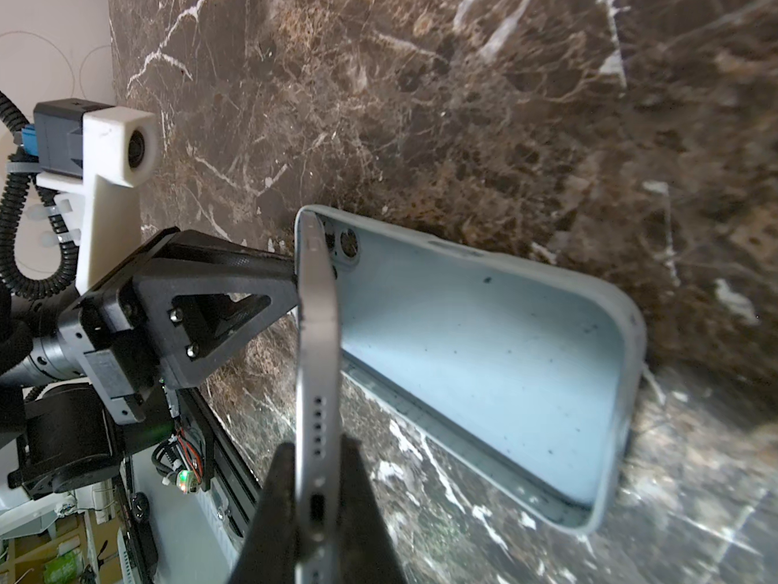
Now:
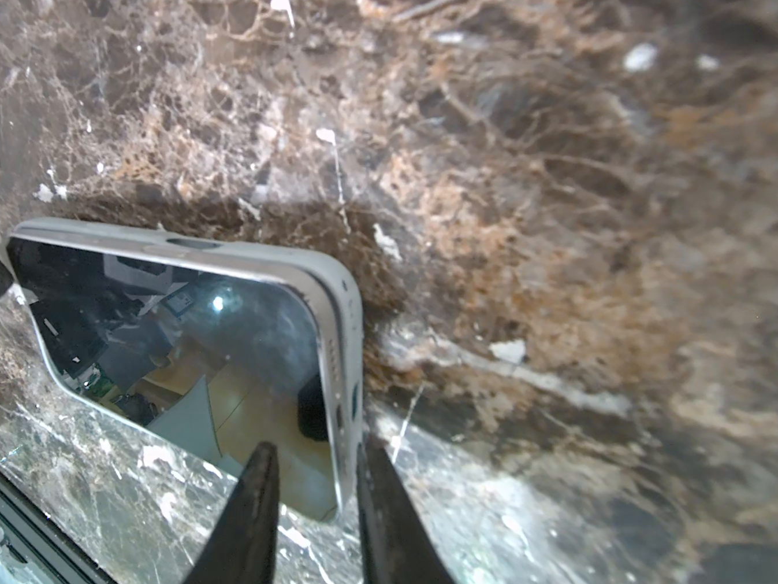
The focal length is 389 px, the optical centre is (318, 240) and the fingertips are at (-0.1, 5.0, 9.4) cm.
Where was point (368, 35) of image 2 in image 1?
[728, 90]
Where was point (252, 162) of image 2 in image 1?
[554, 210]
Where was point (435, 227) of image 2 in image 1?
out of view
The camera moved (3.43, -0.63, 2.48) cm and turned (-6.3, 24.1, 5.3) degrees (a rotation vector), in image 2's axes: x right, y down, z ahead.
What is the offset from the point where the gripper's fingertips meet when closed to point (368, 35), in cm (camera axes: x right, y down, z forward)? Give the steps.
In image 1: (728, 90)
Lens distortion: small
With the camera's turn undone = (728, 90) rotated by (6.3, -24.1, -5.3) degrees = (476, 62)
Parallax in x = 476 - 368 = 108 px
Pixels from centre = 476 - 318 = 158 px
Depth = (focal length * move right - pixels from centre * move ahead) / parallax = (389 * 3.43 - 158 * 2.48) / 108 = (1334.27 - 391.84) / 108 = 942.43 / 108 = 8.7 cm
Right of the camera ~ 1.1 cm
Down from the camera ~ -4.3 cm
From the fingertips = (right, down, depth) - fingertips = (1.1, -4.3, 8.7) - (-0.1, 5.0, 9.4) = (1.2, -9.3, -0.7) cm
Is that point where the fingertips would close? no
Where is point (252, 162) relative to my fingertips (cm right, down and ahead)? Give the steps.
In image 1: (554, 210)
Lens distortion: small
With the camera's turn undone = (554, 210) rotated by (6.3, -24.1, -5.3) degrees = (364, 161)
Parallax in x = 364 - 252 = 112 px
Pixels from centre = 364 - 318 = 46 px
Depth = (focal length * move right - pixels from centre * move ahead) / parallax = (389 * 3.43 - 46 * 2.48) / 112 = (1334.27 - 114.08) / 112 = 1220.19 / 112 = 10.9 cm
Right of the camera ~ -1.9 cm
Down from the camera ~ -2.0 cm
From the fingertips = (right, down, depth) - fingertips = (-1.9, -2.0, 10.9) - (-0.1, 5.0, 9.4) = (-1.8, -7.0, 1.5) cm
Is that point where the fingertips would close? no
